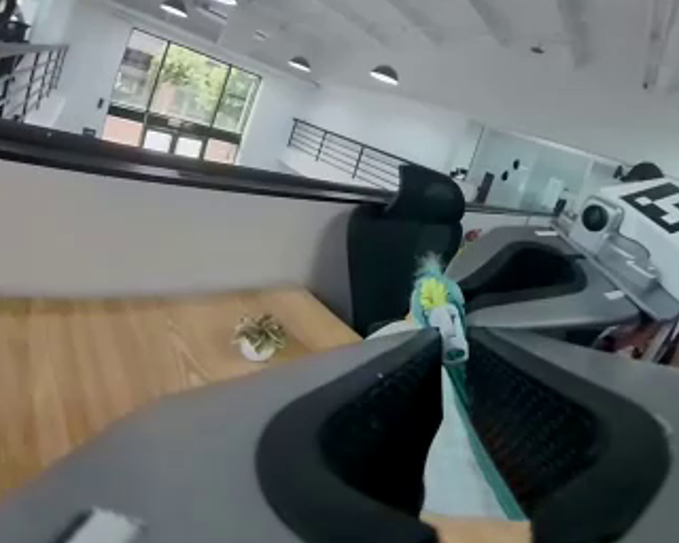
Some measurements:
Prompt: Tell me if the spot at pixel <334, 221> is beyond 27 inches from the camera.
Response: Yes

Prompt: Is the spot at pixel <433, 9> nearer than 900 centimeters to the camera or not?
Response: Yes

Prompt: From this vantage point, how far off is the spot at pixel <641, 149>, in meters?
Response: 3.054 meters

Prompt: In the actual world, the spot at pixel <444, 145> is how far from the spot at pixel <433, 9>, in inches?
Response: 98.8 inches

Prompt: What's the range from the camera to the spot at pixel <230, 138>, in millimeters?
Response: 6932 millimeters

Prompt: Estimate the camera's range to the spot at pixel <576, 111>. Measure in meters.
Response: 3.631 meters

